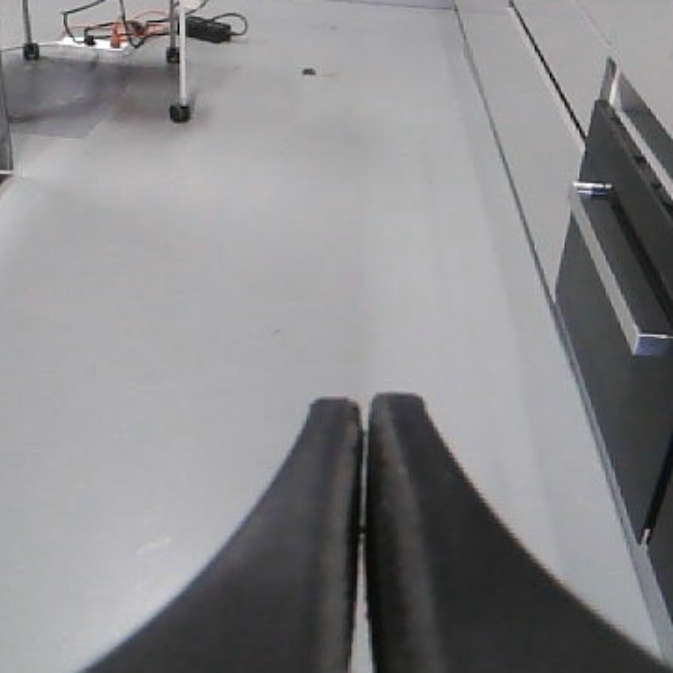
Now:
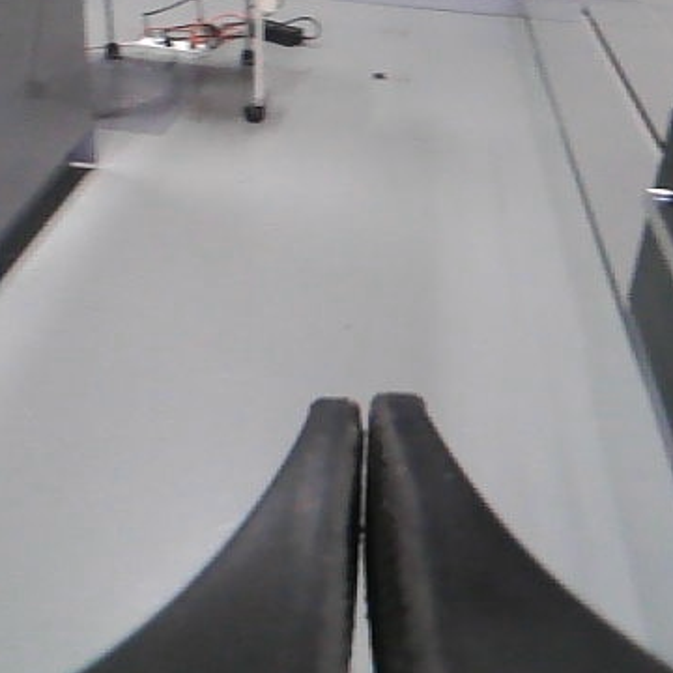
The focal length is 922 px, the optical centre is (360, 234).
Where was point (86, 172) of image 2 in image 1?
[3, 179]
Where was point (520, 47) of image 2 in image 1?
[451, 41]
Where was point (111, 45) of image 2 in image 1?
[29, 45]
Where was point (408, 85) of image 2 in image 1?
[337, 80]
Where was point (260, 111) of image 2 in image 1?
[186, 110]
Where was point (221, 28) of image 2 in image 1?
[145, 26]
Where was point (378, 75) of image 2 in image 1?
[307, 71]
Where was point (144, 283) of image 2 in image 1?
[65, 292]
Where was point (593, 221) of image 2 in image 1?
[524, 215]
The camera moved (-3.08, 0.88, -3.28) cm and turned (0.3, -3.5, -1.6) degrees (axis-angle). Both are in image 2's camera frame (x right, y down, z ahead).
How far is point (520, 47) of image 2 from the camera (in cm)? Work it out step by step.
In image 1: (451, 41)
Lens distortion: small
With the camera's turn undone = (451, 41) rotated by (-0.3, 3.5, 1.6) degrees = (513, 48)
Disparity in x = 513 - 520 = -7 px, too small to triangulate
Depth ≈ 350.0 cm
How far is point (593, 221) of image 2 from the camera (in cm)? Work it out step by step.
In image 1: (524, 215)
Lens distortion: small
With the camera's turn undone = (524, 215) rotated by (-0.3, 3.5, 1.6) degrees = (583, 225)
Disparity in x = 583 - 593 = -10 px
Pixels from centre = 583 - 360 = 223 px
Depth = (focal length · move right - pixels from centre · move ahead) / disparity = (922 · (-3.08) - 223 · (-3.28)) / (-10) = (-2839.76 - (-731.44)) / (-10) = -2108.32 / (-10) = 210.8 cm
